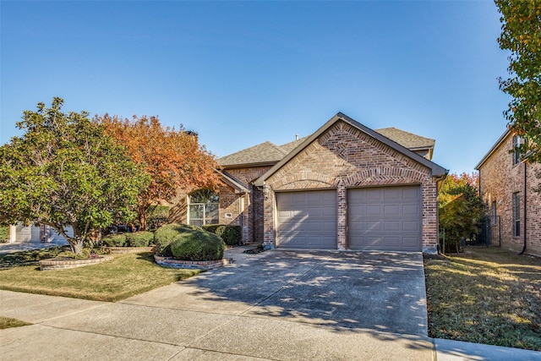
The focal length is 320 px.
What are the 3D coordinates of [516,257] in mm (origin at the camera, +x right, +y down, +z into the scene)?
(9922, 3098, 12781)

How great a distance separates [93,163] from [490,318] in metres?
11.6

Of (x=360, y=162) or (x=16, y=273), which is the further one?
(x=360, y=162)

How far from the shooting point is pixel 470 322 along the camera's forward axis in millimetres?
4934

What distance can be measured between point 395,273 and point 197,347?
5949 millimetres

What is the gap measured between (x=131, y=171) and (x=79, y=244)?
3.08 m

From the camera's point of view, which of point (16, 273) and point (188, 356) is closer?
point (188, 356)

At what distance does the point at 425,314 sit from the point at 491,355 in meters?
1.45

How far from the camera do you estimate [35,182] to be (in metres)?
9.00

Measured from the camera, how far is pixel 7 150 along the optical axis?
966cm

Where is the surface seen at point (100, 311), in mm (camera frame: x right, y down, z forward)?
(-3142, 2417, 5855)

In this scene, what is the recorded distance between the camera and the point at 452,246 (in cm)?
1424

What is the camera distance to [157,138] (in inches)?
562

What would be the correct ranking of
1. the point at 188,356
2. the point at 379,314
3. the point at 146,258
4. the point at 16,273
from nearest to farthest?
the point at 188,356 → the point at 379,314 → the point at 16,273 → the point at 146,258

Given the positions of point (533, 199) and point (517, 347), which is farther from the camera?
point (533, 199)

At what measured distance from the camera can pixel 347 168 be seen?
42.8 ft

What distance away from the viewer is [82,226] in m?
11.3

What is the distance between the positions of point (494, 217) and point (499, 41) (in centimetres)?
1687

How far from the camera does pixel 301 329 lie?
4.71 m

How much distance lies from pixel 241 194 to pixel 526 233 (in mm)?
13248

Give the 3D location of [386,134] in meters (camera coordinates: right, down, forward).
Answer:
(7.08, -2.83, 19.33)

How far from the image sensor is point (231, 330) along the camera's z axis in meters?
4.69

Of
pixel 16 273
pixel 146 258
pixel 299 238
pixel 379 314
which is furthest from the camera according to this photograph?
pixel 299 238
